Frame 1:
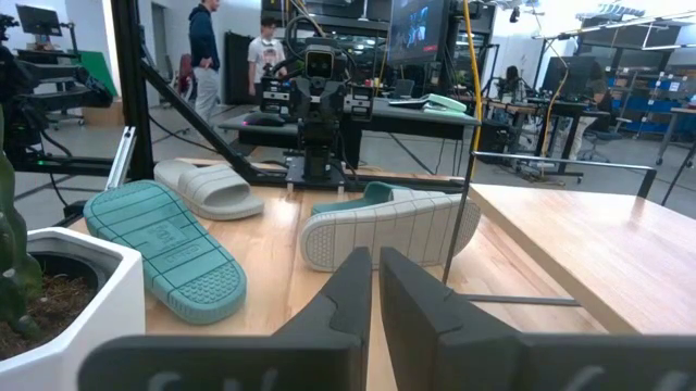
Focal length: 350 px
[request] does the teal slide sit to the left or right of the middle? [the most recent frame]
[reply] Left.
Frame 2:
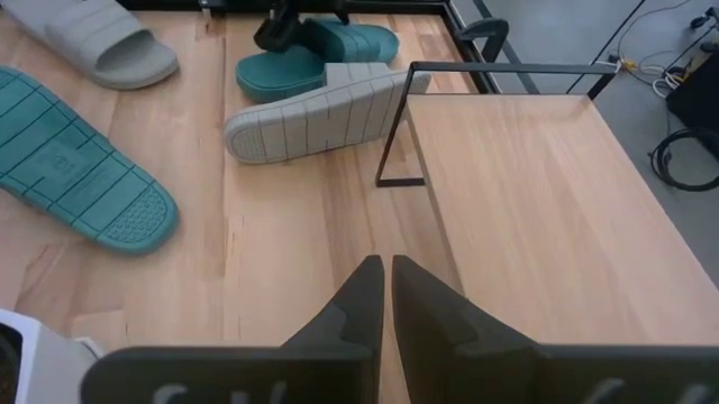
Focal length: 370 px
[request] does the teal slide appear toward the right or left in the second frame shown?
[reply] Left.
